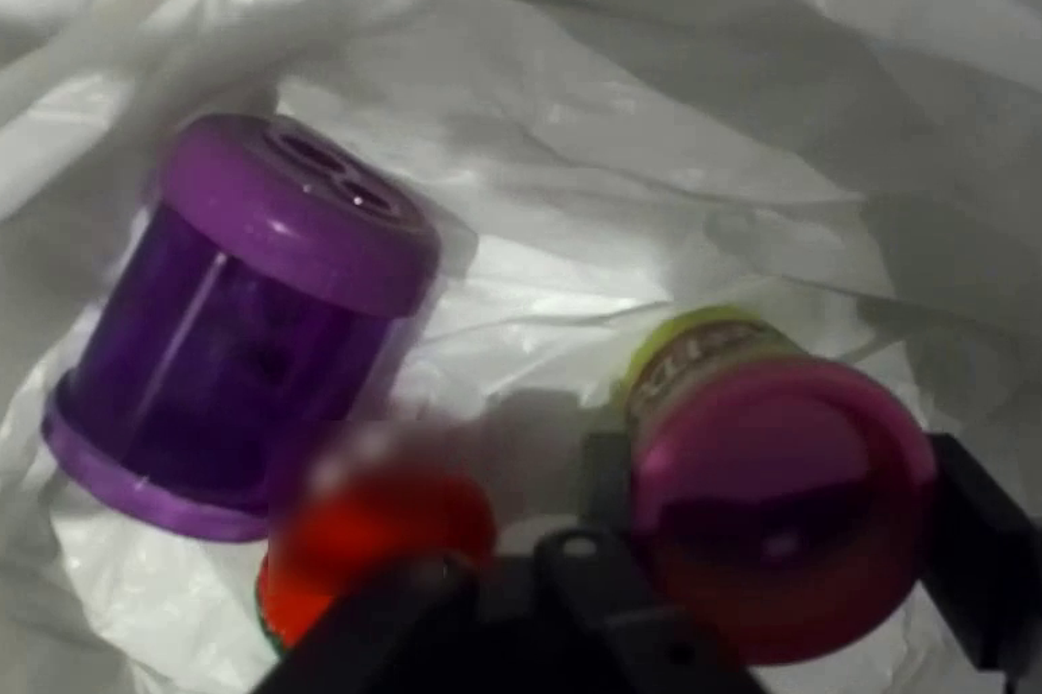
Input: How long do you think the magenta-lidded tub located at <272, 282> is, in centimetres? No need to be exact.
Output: 7
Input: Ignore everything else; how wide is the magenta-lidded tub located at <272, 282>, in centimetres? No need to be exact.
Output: 4
